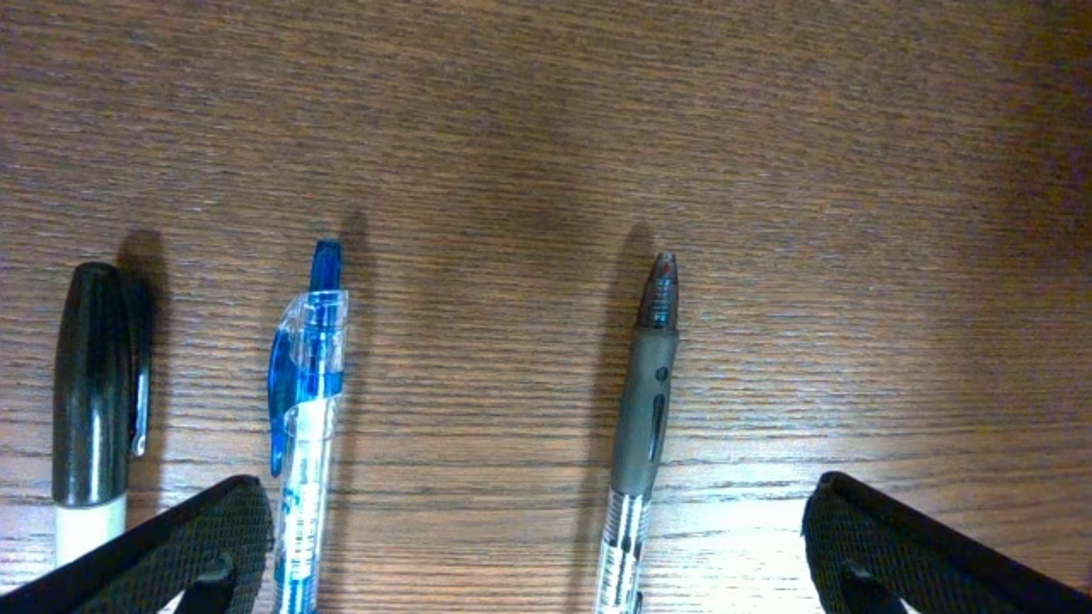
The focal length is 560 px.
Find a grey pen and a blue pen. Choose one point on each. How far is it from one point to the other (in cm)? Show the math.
Grey pen: at (645, 410), depth ≈ 12.6 cm
Blue pen: at (307, 410), depth ≈ 11.8 cm
Offset in the image plane ≈ 7.4 cm
Depth offset = 12.6 - 11.8 = 0.8 cm
Total distance = sqrt(offset in the image plane^2 + depth offset^2) = sqrt(7.4^2 + 0.8^2) = 7.4 cm
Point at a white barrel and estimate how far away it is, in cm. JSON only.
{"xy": [91, 529], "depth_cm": 11.7}
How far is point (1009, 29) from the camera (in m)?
0.13
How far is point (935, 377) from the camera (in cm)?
14.5
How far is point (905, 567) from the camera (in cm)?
7.1
